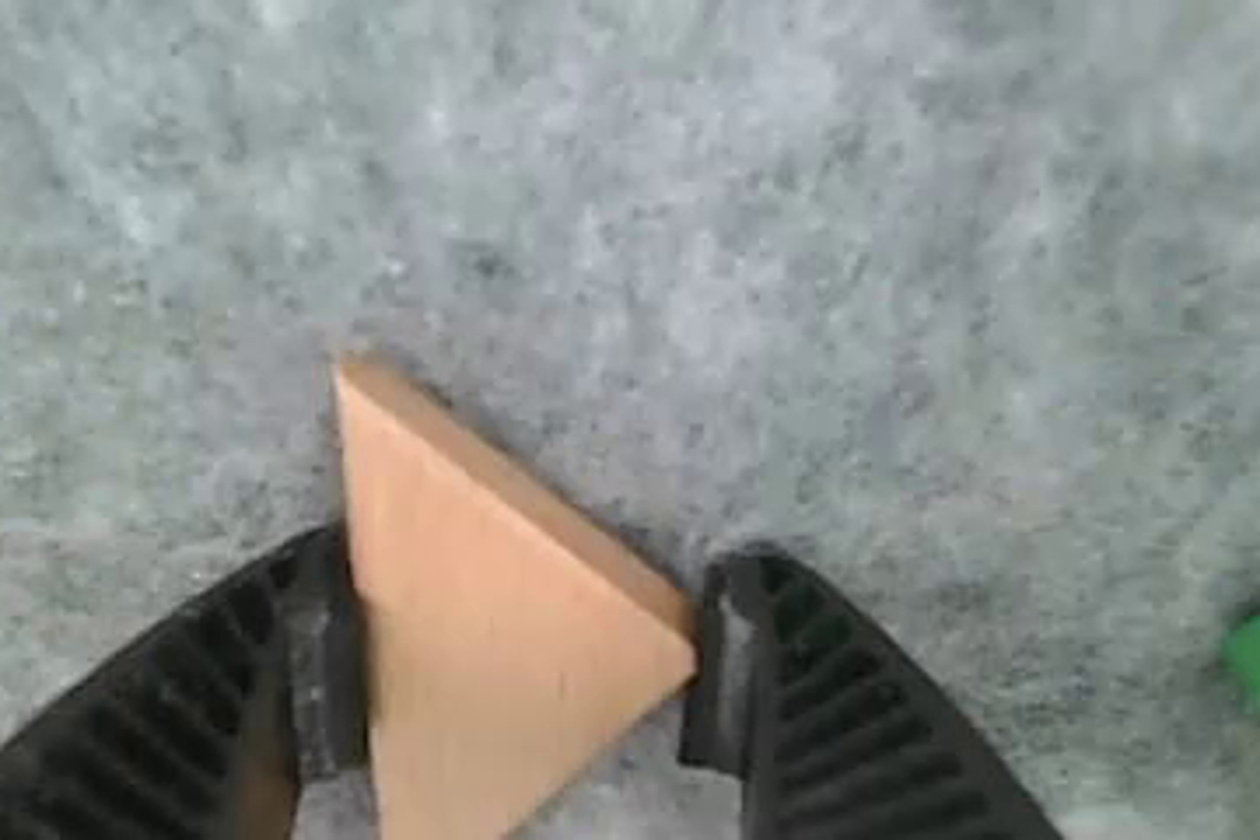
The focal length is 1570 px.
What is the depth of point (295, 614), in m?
0.11
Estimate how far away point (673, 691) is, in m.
0.12
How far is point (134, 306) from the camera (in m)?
0.11
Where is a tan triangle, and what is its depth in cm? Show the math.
Location: (463, 610)
Edges: (364, 640), (691, 604)
Size in pixels = √((691 − 364)² + (640 − 604)²) = 329 px
Physical size ≈ 2.4 cm
Distance from the camera = focal length × physical size ÷ size in pixels = 1570 × 2.4 ÷ 329 = 11.5 cm
